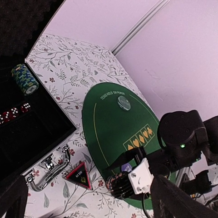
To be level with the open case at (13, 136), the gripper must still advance 13.9 centimeters.
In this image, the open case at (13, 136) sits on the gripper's left.
